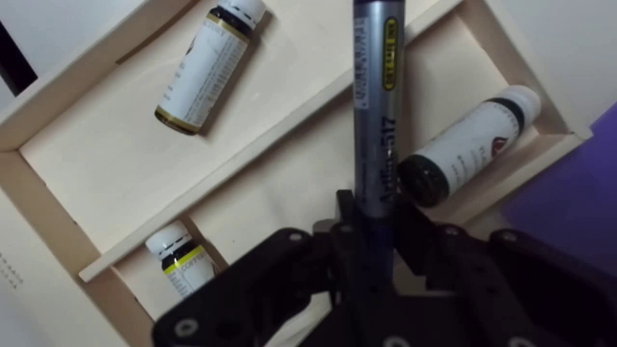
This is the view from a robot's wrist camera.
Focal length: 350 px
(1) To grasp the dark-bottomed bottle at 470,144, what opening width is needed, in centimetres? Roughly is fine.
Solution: The dark-bottomed bottle at 470,144: about 2 centimetres.
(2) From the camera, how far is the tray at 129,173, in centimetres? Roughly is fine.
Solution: That's 21 centimetres.
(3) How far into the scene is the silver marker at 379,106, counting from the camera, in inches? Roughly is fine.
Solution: I'd estimate 5 inches.
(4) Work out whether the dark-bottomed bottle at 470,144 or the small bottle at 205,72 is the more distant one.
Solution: Farther: the small bottle
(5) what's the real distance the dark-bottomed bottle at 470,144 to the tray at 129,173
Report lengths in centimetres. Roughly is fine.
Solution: approx 18 centimetres
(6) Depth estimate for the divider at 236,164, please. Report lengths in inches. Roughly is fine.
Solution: The divider at 236,164 sits about 8 inches away.
